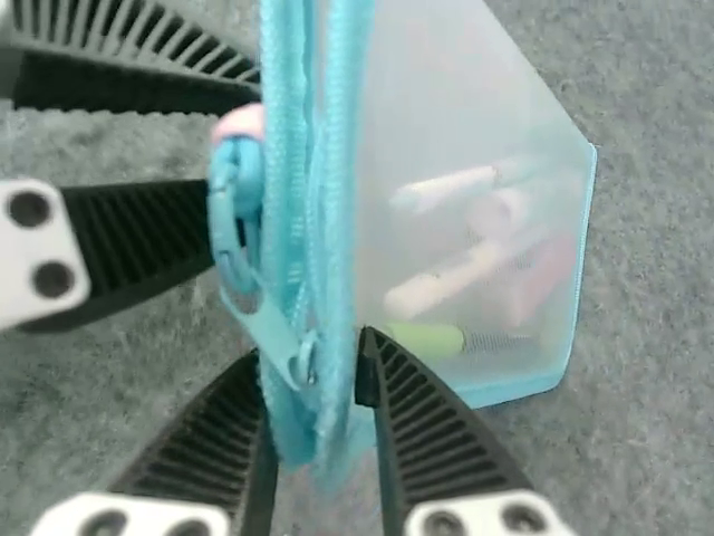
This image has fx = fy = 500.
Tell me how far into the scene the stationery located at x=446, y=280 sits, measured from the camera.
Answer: The z-distance from the camera to the stationery located at x=446, y=280 is 22.2cm.
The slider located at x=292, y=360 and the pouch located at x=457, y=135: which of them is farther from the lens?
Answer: Between the pouch located at x=457, y=135 and the slider located at x=292, y=360, the one that lies farther from the camera is the pouch.
